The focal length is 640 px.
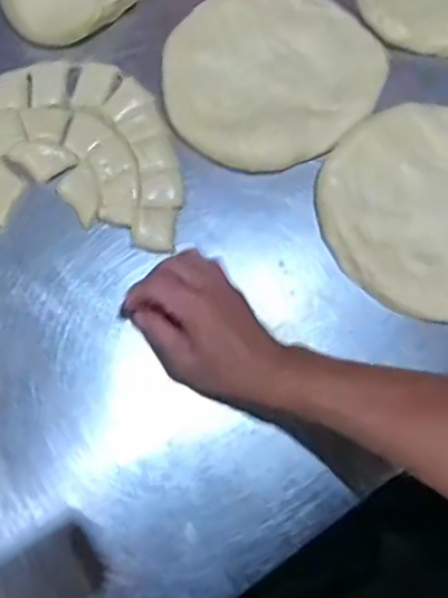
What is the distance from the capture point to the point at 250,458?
0.53m

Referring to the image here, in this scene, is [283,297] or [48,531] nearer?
[48,531]

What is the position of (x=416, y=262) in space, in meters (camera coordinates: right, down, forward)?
(0.160, -0.034, 0.575)

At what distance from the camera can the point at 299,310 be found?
0.57 m

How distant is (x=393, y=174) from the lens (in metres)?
0.58

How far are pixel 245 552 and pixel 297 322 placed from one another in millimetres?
183

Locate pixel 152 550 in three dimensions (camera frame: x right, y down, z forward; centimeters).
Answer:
(-5.6, 18.7, 50.3)

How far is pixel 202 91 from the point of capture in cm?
57.9

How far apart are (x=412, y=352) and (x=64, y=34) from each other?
41.7 centimetres

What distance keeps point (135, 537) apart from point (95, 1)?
0.46m

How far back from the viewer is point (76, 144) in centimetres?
55.7

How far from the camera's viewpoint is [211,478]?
52.1cm

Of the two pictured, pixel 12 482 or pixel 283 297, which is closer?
pixel 12 482

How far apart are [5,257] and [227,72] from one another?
10.36 inches

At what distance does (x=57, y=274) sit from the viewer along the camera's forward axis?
1.764ft

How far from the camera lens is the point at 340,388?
463mm

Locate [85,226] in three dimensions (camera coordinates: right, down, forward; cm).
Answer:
(-12.1, -6.3, 54.7)

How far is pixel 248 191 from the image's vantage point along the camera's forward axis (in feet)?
1.91

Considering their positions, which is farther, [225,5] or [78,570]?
[225,5]

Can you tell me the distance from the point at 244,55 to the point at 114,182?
0.17m

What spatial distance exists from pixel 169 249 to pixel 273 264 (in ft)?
0.30
